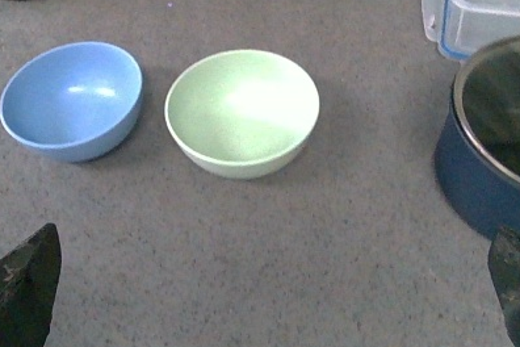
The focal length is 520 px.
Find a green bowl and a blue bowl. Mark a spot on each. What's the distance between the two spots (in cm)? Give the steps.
Green bowl: at (240, 111), depth ≈ 50.7 cm
Blue bowl: at (68, 107), depth ≈ 52.5 cm
Difference in the image plane ≈ 17.2 cm
Depth difference = 52.5 - 50.7 = 1.8 cm
Distance = sqrt(difference in the image plane^2 + depth difference^2) = sqrt(17.2^2 + 1.8^2) = 17.3 cm
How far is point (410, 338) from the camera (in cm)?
36.5
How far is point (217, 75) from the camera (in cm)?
49.8
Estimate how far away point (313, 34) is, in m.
0.583
